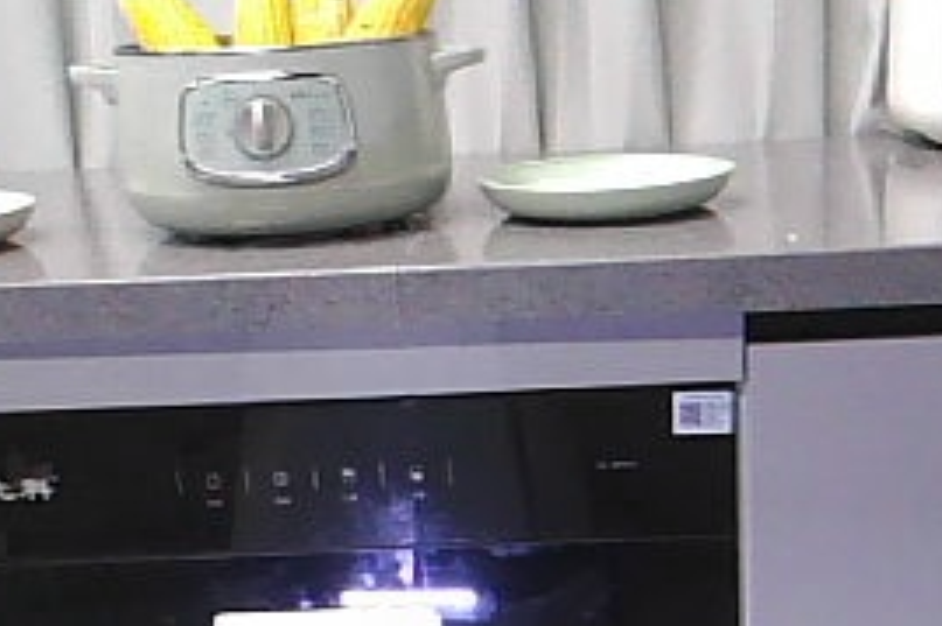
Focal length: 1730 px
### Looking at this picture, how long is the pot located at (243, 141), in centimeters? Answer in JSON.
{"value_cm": 23.7}

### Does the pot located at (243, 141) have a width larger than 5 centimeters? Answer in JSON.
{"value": true}

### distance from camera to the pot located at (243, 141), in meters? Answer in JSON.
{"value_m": 1.191}

